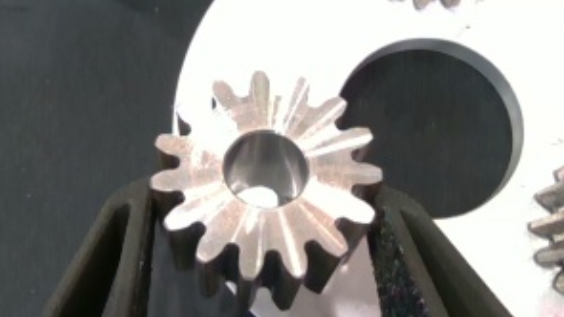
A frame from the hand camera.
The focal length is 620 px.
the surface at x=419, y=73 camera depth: 18.4 centimeters.
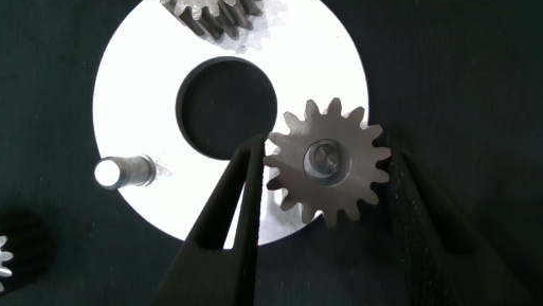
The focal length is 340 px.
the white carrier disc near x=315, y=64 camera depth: 16.2 centimeters.
